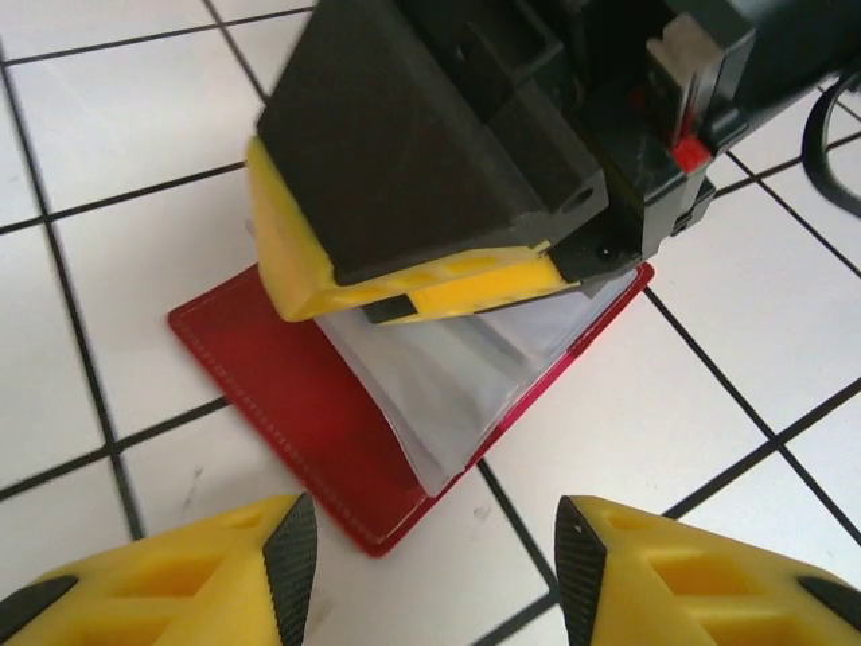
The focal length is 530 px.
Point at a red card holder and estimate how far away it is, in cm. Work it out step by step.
Pixel: (279, 370)
Endpoints: (205, 293), (417, 521)
Apparent span = √((417 - 205)² + (521 - 293)²) = 311 px
Actual span ≈ 10.8 cm
Distance = focal length · actual span / apparent span = 530 · 10.8 / 311 = 18.4 cm
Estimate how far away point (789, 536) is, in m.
0.17
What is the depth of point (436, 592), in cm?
15.1
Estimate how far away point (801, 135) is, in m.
0.28
